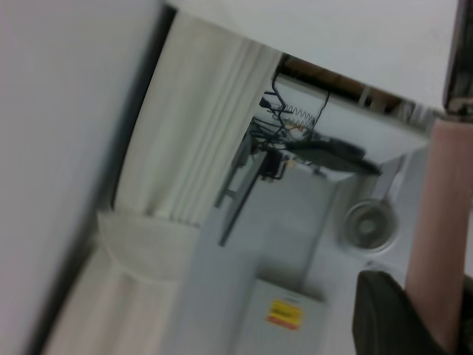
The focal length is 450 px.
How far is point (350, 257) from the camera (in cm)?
260.2
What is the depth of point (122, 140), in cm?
81.1
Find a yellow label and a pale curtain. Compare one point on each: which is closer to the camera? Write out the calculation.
Yellow label: at (284, 314), depth: about 266.9 cm
Pale curtain: at (199, 148), depth: about 79.5 cm
Compare the depths: 79.5 < 266.9
Answer: pale curtain
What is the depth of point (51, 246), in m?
0.69
